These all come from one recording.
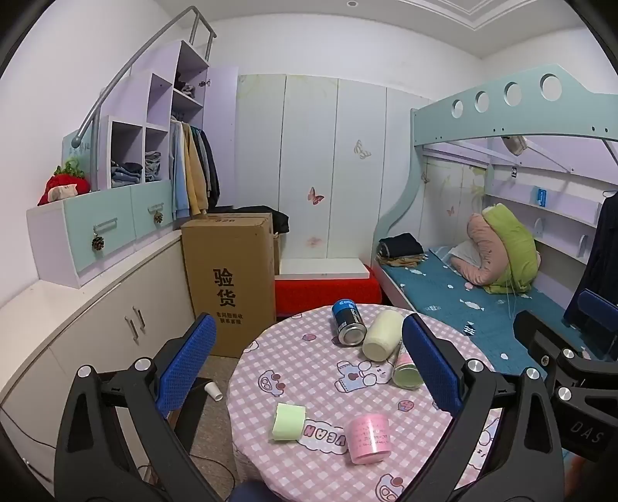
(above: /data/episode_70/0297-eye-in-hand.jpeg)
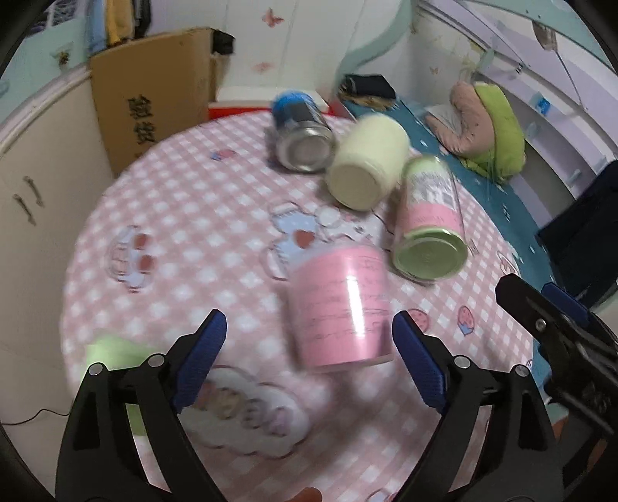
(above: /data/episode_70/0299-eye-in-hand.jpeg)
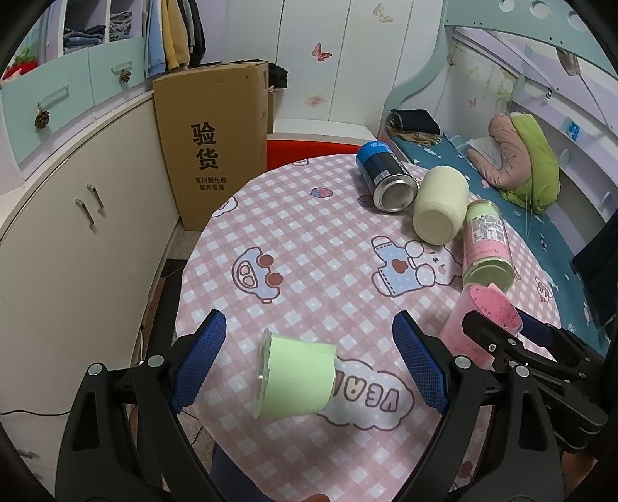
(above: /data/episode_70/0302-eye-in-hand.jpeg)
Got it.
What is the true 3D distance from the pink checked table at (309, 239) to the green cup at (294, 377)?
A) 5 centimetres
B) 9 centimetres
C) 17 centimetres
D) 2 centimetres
C)
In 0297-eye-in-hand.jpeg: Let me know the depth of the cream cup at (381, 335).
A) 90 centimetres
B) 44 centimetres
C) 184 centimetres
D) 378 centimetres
B)
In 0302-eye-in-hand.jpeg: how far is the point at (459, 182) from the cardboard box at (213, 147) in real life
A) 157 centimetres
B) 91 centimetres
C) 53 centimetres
B)
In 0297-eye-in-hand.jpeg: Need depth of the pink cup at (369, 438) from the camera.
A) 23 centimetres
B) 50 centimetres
A)
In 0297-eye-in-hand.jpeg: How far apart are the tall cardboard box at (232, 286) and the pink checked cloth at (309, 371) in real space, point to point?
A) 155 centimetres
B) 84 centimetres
B)
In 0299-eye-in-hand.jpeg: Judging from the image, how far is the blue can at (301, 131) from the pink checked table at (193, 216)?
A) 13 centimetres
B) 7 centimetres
A)
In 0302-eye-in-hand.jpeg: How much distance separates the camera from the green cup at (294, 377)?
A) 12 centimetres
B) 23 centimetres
A)
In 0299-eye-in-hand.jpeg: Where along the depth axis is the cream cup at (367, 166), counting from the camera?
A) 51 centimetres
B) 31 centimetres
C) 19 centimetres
C)
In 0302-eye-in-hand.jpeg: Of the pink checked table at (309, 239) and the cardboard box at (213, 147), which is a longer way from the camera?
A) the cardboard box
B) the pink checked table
A)
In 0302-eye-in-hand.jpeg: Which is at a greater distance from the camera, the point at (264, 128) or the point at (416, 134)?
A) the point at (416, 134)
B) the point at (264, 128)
A)
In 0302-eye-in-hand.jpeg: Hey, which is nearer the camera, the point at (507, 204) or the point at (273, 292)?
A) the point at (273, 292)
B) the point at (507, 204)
A)
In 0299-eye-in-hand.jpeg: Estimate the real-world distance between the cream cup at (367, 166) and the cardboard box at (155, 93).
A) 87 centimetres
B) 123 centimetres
A)
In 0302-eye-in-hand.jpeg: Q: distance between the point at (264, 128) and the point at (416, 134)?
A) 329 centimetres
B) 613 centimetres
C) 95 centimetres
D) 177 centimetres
C)
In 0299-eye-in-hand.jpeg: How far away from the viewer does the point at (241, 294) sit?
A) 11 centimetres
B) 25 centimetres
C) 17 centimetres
C)
